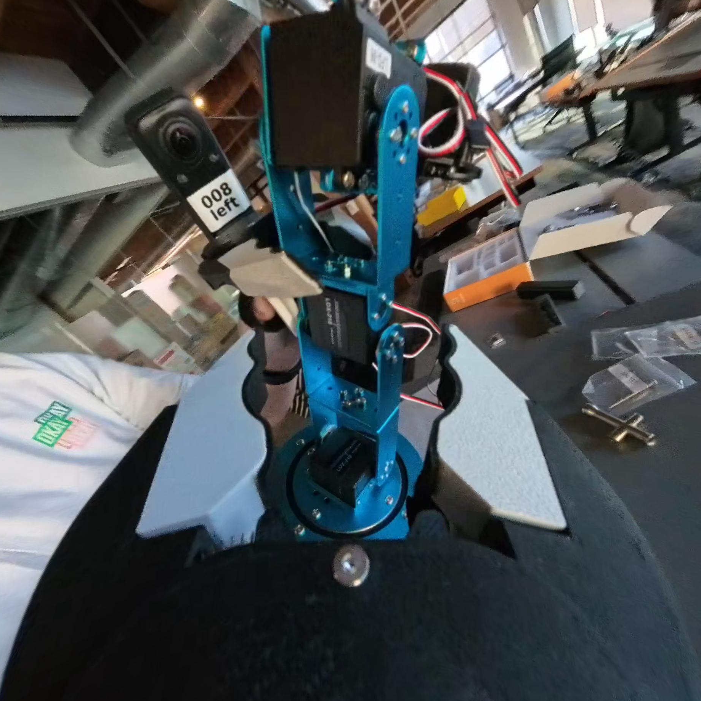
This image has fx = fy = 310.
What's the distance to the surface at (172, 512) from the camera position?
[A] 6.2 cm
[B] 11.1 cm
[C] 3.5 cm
[A]
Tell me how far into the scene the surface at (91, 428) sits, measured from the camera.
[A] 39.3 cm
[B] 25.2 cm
[A]
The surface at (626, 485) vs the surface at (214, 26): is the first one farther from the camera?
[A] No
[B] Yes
[A]
